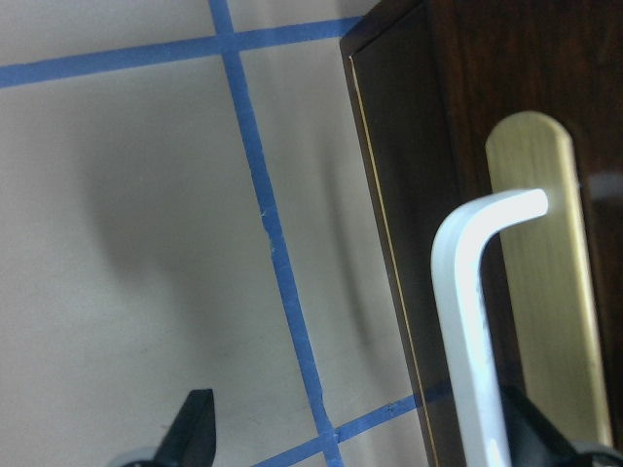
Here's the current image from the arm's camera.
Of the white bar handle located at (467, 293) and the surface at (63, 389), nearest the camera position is the white bar handle located at (467, 293).
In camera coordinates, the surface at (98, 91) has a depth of 230 millimeters.
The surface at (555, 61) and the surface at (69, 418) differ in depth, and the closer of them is the surface at (555, 61).
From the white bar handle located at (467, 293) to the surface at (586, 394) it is 54 millimeters.
